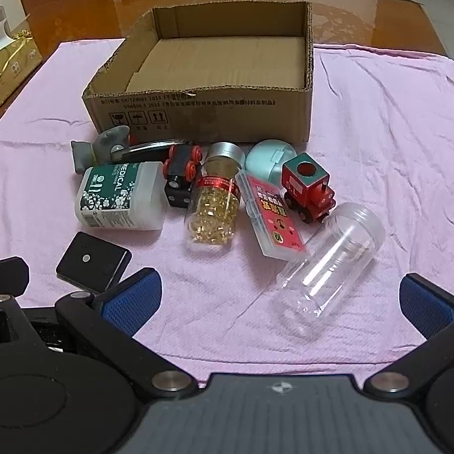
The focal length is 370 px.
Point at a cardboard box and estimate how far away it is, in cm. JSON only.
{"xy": [207, 72], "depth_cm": 48.3}
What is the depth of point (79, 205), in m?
0.312
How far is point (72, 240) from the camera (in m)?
0.322
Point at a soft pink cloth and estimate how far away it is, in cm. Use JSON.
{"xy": [403, 137], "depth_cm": 42.0}
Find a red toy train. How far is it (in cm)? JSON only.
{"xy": [309, 195], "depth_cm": 32.8}
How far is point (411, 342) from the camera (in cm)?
27.7
